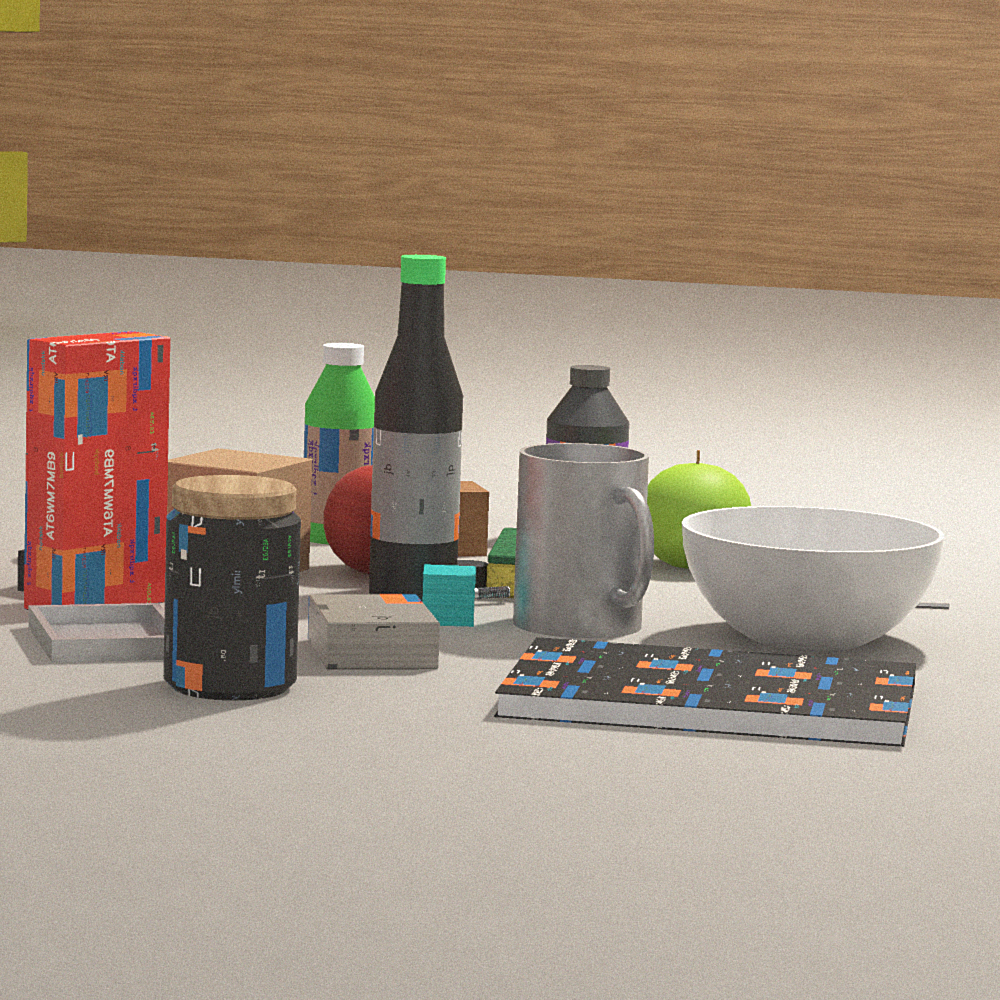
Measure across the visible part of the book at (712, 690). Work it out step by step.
Actual size: about 23.6 cm
Edges: (507, 675), (910, 705)
Apparent size = sqrt((910 - 507)^2 + (705 - 675)^2) = 404 px
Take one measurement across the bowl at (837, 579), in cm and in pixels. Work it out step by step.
Actual size: about 15.2 cm
Edges: (692, 574), (931, 583)
Apparent size = sqrt((931 - 692)^2 + (583 - 574)^2) = 239 px
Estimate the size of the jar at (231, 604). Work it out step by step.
Actual size: about 13.4 cm
Edges: (229, 700), (234, 475)
Apparent size = sqrt((234 - 229)^2 + (700 - 475)^2) = 225 px
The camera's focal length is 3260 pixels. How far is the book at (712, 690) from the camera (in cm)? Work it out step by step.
Distance from the camera = focal length * actual size / apparent size = 3260 * 23.6 / 404 = 190.4 cm
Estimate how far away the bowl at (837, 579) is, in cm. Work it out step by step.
Distance from the camera = focal length * actual size / apparent size = 3260 * 15.2 / 239 = 207.3 cm
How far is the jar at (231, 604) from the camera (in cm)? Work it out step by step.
Distance from the camera = focal length * actual size / apparent size = 3260 * 13.4 / 225 = 194.2 cm
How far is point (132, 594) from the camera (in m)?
2.145
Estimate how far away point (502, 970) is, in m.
1.405
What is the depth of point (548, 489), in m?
2.093
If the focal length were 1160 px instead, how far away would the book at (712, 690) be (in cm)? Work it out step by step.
Distance from the camera = focal length * actual size / apparent size = 1160 * 23.6 / 404 = 67.8 cm
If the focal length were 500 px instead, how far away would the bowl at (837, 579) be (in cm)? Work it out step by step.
Distance from the camera = focal length * actual size / apparent size = 500 * 15.2 / 239 = 31.8 cm
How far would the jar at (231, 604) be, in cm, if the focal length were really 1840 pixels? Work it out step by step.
Distance from the camera = focal length * actual size / apparent size = 1840 * 13.4 / 225 = 109.6 cm
